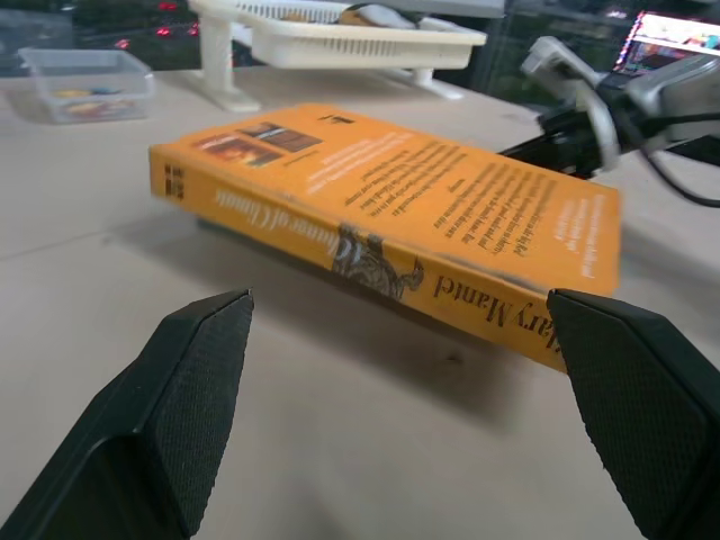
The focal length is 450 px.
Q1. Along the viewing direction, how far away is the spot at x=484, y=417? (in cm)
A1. Close to 18.3 cm.

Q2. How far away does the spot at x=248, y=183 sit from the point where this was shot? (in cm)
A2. Its depth is about 21.3 cm.

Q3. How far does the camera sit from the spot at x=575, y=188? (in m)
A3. Somewhere near 0.267 m.

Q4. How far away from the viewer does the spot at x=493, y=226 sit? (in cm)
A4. About 20.4 cm from the camera.

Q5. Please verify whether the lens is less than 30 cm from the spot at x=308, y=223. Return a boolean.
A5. True

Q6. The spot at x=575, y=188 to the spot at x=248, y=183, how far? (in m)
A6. About 0.191 m apart.

